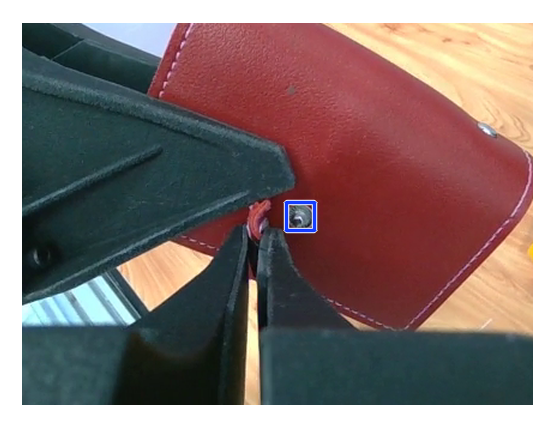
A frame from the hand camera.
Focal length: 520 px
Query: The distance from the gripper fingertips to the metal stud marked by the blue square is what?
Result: 0.6 inches
